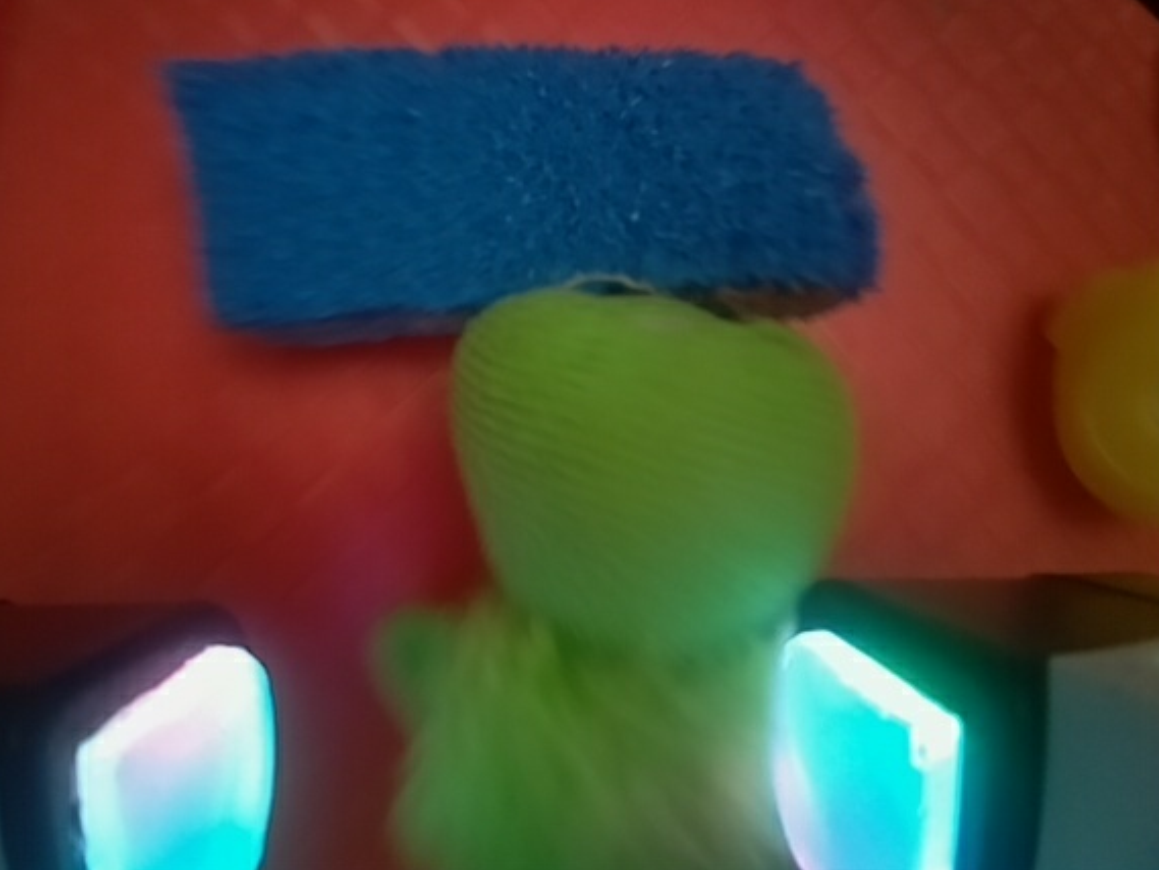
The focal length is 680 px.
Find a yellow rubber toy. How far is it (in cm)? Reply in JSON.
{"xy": [1117, 386], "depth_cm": 7.3}
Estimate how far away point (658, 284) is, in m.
0.07
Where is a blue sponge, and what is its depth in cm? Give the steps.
Location: (518, 184)
Opposite edges: (195, 206), (856, 159)
Size in pixels = sqrt((856 - 195)**2 + (206 - 159)**2) = 663 px
Actual size ~ 6.9 cm
Distance from the camera = focal length * actual size / size in pixels = 680 * 6.9 / 663 = 7.1 cm
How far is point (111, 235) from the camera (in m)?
0.09
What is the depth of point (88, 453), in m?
0.08
